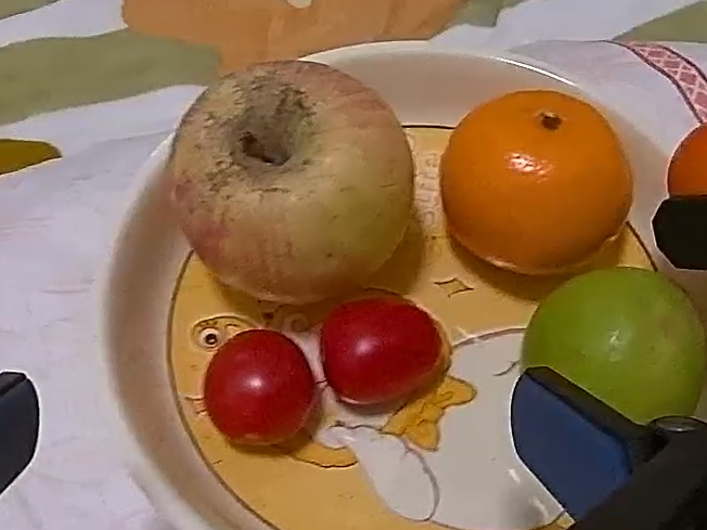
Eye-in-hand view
<question>As a shutter curtain closes across the frame starting from the right, which is hidden last, the apple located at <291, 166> or the small mandarin located at <532, 171>?
Options: the small mandarin | the apple</question>
<answer>the apple</answer>
<question>If a robot that mixes up left and right were told to grab the one on the left in this view, which of the apple or the small mandarin located at <532, 171> would it grab?
Options: the small mandarin | the apple</question>
<answer>the small mandarin</answer>
<question>Were the green fruit located at <622, 333> exchanged with an item placed at the very middle of the picture, in which direction, right or left, would the green fruit located at <622, 333> be carried?
Options: right | left</question>
<answer>left</answer>
